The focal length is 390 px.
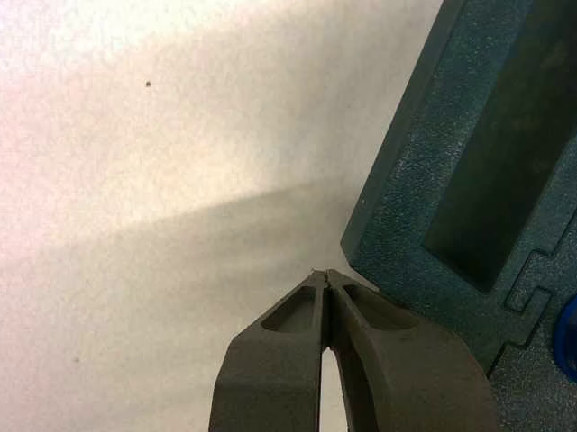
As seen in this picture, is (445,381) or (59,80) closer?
(445,381)

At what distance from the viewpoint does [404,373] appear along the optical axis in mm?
71

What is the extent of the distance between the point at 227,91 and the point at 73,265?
0.359 feet

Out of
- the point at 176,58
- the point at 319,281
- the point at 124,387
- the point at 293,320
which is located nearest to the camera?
the point at 293,320

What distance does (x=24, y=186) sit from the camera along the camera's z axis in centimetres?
17.9

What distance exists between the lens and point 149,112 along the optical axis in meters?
0.173

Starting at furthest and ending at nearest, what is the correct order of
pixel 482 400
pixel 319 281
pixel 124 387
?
1. pixel 124 387
2. pixel 319 281
3. pixel 482 400

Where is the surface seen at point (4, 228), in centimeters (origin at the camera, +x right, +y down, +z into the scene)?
(-13.1, 0.6, 18.3)

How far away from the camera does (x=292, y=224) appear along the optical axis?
182 mm

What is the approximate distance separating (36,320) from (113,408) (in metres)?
0.059

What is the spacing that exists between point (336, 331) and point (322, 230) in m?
0.067

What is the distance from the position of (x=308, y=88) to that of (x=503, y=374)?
0.130 meters

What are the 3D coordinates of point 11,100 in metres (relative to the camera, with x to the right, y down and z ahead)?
(-0.120, -0.050, 0.172)

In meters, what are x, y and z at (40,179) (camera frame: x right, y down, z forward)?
(-0.112, -0.016, 0.179)

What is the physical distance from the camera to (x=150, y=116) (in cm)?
17.3

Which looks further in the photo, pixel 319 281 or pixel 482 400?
pixel 319 281

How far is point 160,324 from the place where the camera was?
7.58 inches

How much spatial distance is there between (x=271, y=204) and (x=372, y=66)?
0.076 meters

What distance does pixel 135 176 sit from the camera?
17.8 cm

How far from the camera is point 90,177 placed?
0.586 feet

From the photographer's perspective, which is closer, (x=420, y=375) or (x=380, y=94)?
(x=420, y=375)

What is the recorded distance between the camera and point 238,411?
6.9 cm

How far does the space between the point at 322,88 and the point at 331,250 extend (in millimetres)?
74
